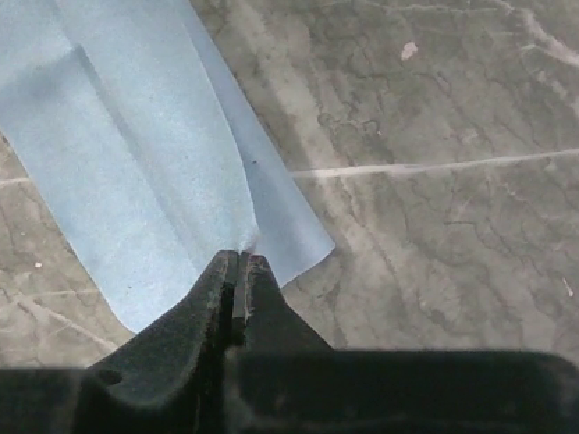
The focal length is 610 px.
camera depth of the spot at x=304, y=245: 180 millimetres
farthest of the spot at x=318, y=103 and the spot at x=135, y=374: the spot at x=318, y=103
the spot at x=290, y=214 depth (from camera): 178 millimetres
